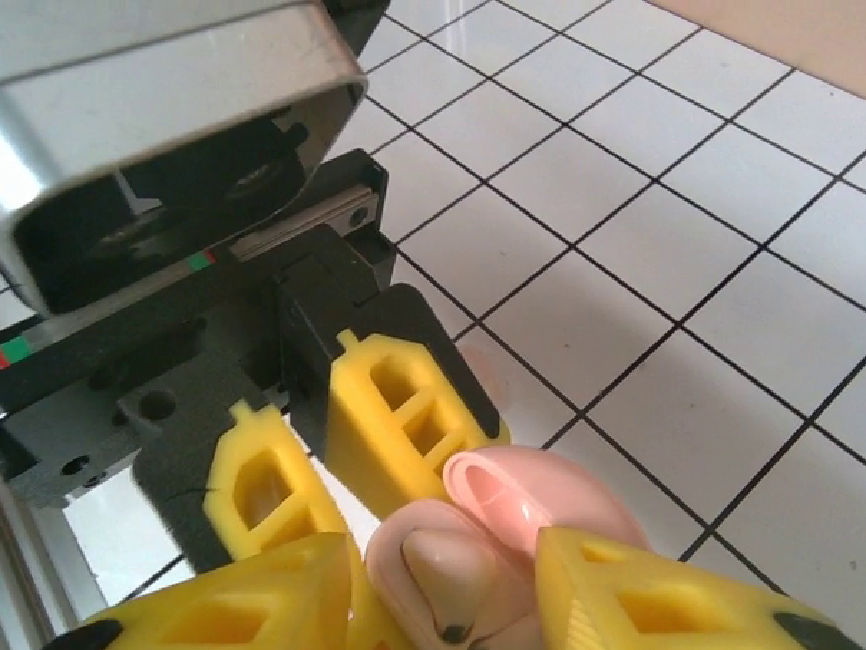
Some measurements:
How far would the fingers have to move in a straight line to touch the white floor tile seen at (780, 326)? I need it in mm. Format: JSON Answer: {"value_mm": 385}
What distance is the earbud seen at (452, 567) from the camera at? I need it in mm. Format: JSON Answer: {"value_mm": 97}
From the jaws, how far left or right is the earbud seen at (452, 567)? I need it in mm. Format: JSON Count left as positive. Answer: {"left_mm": -2}
